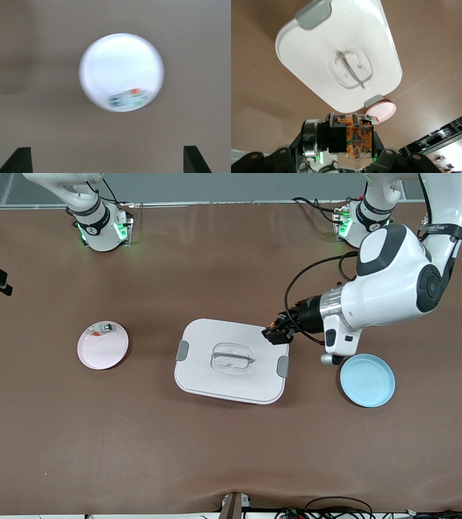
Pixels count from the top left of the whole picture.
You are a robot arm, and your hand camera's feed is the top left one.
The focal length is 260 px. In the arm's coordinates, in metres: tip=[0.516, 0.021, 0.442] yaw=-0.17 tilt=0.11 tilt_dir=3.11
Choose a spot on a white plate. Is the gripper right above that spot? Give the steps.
White plate: pixel (122, 70)
Going straight down, the gripper lands at: (138, 57)
Offset right in the image ≈ -0.040 m
Offset up in the image ≈ -0.030 m
Image right, in the arm's axes = (cos(yaw), sin(yaw)) = (cos(-0.17), sin(-0.17)) = (0.986, -0.169)
Image up, in the arm's axes = (-sin(yaw), cos(yaw)) = (0.169, 0.986)
Move = offset right × image right + offset up × image up = -0.040 × (0.986, -0.169) + (-0.030) × (0.169, 0.986) = (-0.045, -0.023) m
New position = tip + move = (0.516, 0.021) + (-0.045, -0.023) = (0.471, -0.002) m
Distance to move = √((-0.045)² + (-0.023)²) = 0.051 m
Lined up (within 0.02 m)? 0.051 ≥ 0.02, so no
